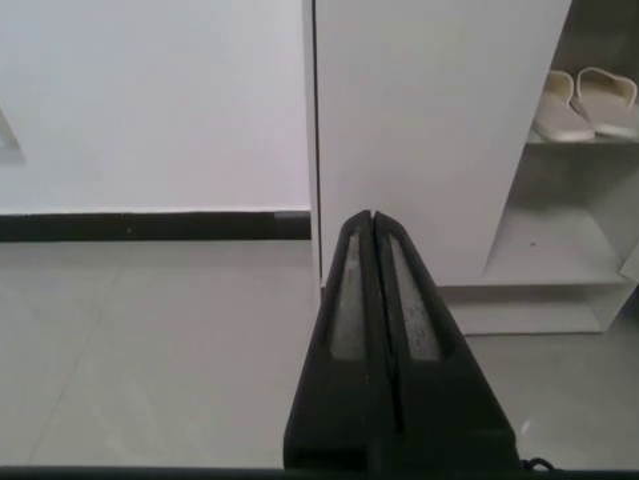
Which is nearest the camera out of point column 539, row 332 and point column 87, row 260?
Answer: point column 539, row 332
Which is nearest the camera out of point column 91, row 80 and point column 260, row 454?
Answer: point column 260, row 454
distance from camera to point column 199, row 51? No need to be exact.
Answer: 56 centimetres
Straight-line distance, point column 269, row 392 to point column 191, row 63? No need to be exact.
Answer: 44 centimetres
